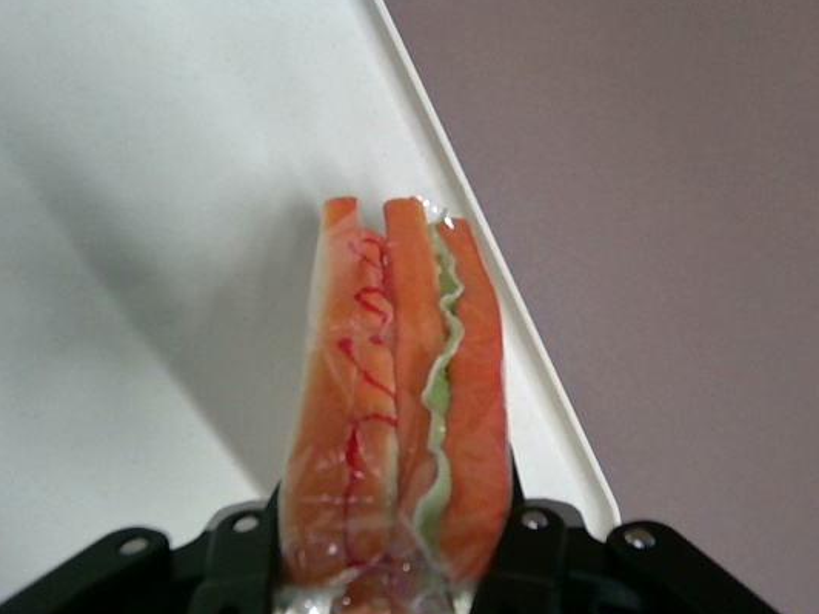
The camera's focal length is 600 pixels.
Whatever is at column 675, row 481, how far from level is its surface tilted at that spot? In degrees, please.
roughly 0°
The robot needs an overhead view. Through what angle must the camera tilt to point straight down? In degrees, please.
roughly 15°
